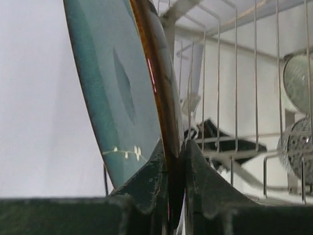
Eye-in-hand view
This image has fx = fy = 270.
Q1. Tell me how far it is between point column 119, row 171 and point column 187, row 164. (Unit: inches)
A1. I get 6.1 inches.

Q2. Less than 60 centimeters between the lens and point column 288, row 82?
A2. Yes

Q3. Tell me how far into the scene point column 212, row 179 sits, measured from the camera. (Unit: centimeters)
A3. Looks like 8.9 centimeters.

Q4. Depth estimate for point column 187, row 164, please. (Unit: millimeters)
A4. Roughly 109 millimeters.

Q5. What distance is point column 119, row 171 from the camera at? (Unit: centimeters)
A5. That's 25.5 centimeters.

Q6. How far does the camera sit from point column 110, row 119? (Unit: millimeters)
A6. About 261 millimeters.

